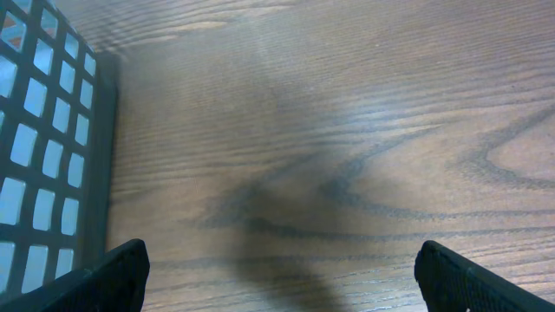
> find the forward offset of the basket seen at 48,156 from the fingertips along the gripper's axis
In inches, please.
approximately 3.9 inches
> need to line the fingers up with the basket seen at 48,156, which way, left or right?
left
